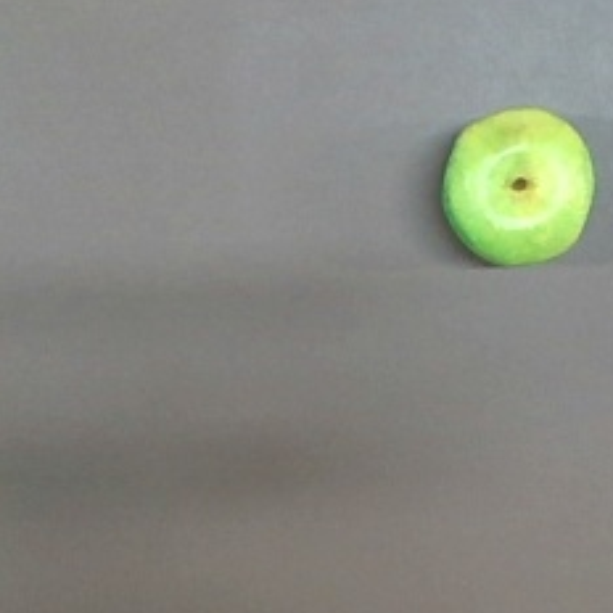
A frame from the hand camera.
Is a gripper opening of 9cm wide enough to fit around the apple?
yep
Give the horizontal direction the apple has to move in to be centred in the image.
left
